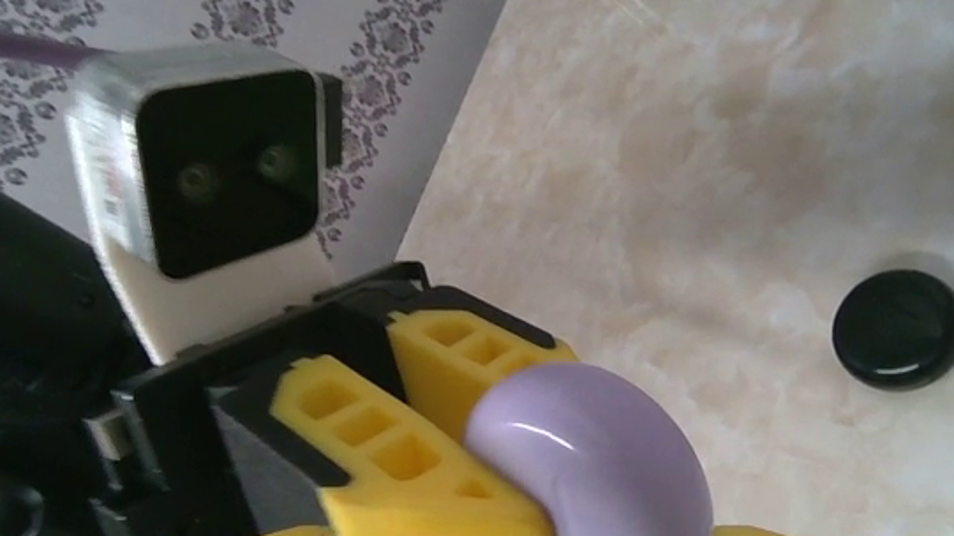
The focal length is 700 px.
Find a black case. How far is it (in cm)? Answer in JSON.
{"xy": [900, 328], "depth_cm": 26.4}
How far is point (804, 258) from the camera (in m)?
0.330
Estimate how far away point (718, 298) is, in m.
0.361
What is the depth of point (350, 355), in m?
0.170
